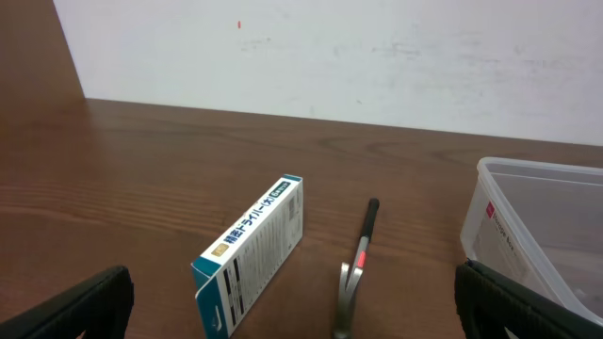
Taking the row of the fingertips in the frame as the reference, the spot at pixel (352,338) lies below it.
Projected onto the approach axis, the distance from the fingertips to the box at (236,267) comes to 100 mm.
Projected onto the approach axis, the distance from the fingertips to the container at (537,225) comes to 194 mm.
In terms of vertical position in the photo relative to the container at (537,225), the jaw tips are further down.
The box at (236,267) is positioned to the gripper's left.
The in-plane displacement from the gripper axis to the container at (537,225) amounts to 250 mm right and 123 mm down.
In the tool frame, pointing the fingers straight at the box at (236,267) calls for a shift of 49 mm left and 92 mm down.
